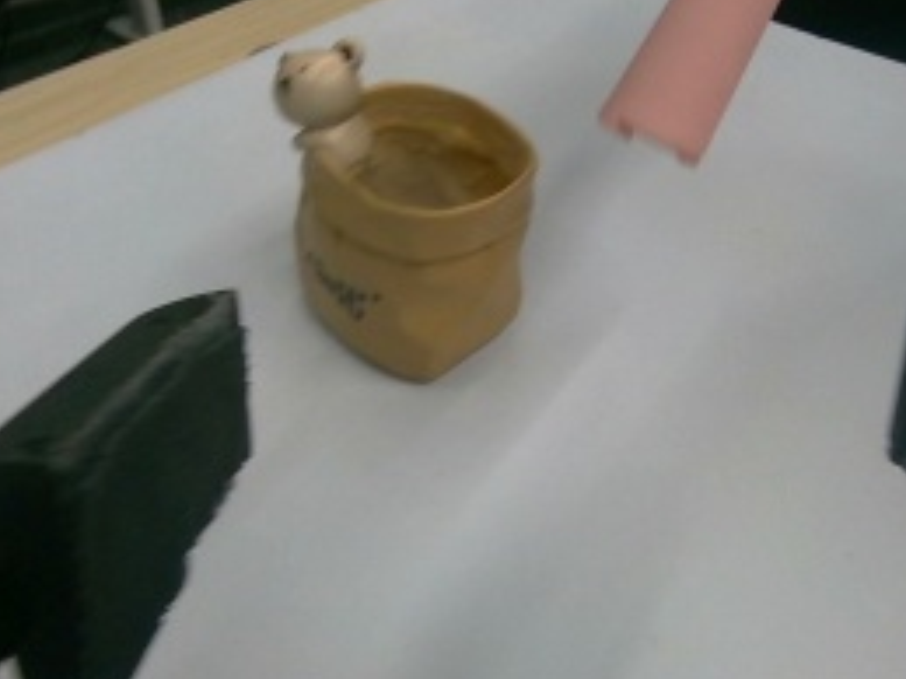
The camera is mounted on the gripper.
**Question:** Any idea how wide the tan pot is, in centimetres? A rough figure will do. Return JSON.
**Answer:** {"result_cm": 7}

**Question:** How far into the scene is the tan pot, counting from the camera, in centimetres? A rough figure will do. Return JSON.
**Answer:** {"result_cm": 22}

